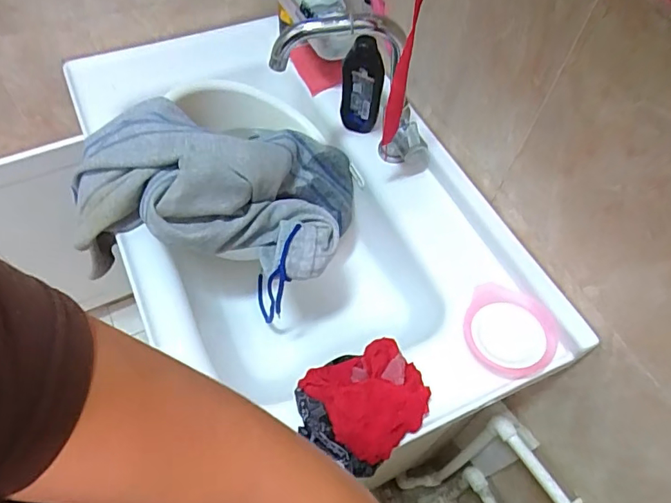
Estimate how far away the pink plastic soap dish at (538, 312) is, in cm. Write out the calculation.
Edge pixels: (506, 287), (506, 378)
Real span ≈ 11.3 cm
Span in pixels = 378 − 287 = 91 px
Focal length ≈ 510 px
Distance from the camera = focal length × real span ÷ span in pixels = 510 × 11.3 ÷ 91 = 63.3 cm
